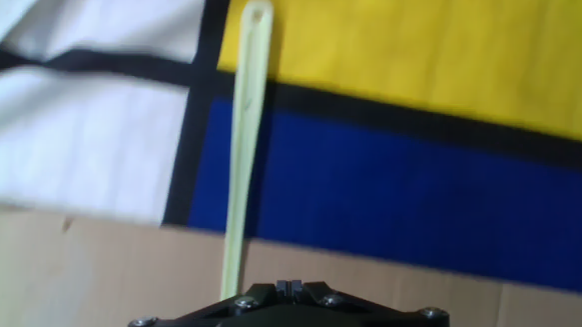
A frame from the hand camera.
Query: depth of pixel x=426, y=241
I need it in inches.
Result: 14.8 inches
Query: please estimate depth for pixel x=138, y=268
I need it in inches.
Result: 14.6 inches
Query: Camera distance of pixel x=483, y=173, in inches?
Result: 14.8 inches
